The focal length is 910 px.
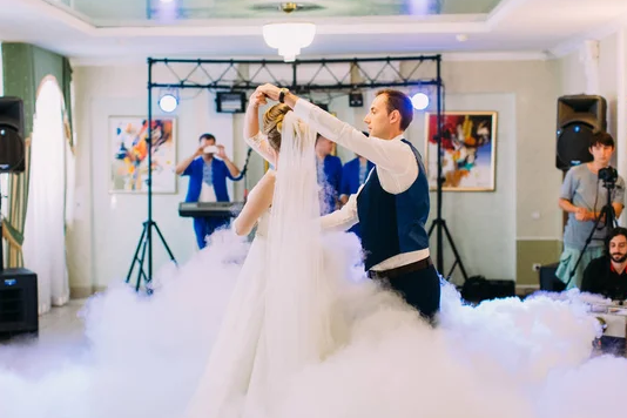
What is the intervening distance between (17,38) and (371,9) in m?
3.11

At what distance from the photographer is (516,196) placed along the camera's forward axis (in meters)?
9.57

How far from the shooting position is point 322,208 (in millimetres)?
4168

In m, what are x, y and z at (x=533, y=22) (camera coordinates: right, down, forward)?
(1.80, -1.52, 7.42)

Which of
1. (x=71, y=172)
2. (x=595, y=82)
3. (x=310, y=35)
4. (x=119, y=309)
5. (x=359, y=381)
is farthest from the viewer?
(x=71, y=172)

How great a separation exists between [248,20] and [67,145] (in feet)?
8.18

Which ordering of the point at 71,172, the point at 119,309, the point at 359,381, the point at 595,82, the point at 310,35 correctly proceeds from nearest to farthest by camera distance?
the point at 359,381, the point at 119,309, the point at 310,35, the point at 595,82, the point at 71,172

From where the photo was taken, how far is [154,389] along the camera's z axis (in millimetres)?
4456

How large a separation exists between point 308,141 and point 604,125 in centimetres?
463

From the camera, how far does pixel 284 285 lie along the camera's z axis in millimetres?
3673

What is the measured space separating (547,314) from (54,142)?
6.24 metres

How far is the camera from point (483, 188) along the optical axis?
9627mm

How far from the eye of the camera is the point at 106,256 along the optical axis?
32.5ft

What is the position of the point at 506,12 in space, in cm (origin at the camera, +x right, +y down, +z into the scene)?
(147, -149, 690)

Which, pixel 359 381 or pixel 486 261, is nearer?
pixel 359 381

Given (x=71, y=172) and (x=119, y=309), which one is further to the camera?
(x=71, y=172)

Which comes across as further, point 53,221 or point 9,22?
point 53,221

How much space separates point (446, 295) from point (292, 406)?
1000 mm

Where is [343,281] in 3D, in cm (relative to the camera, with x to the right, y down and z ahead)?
(13, 30, 383)

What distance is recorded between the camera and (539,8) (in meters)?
6.70

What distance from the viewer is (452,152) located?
378 inches

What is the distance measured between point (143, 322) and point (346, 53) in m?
5.22

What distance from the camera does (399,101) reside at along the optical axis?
3.73 meters
